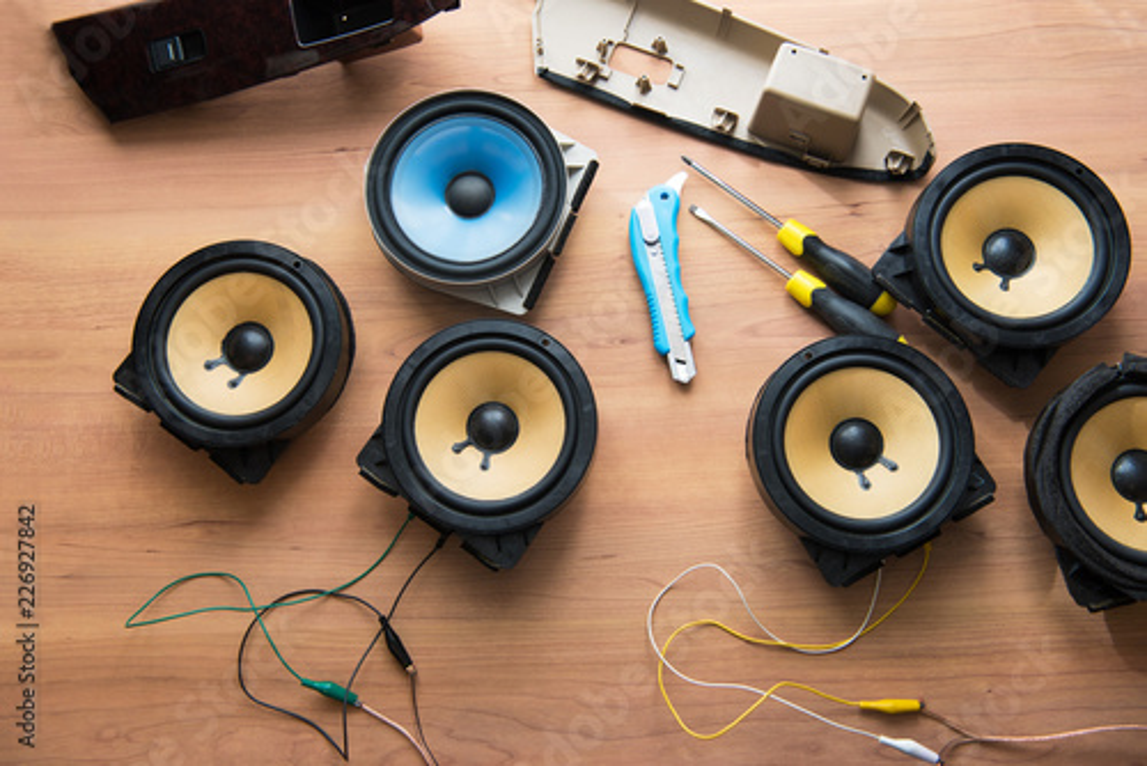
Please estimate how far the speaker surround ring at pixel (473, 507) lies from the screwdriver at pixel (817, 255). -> 30.3 centimetres
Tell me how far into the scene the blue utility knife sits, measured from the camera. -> 99.8 centimetres
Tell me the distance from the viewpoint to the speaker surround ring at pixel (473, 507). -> 91.3 centimetres
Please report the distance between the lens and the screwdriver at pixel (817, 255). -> 98.7 centimetres
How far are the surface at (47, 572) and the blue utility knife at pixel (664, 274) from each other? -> 48.6 centimetres
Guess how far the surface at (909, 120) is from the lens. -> 100.1 centimetres
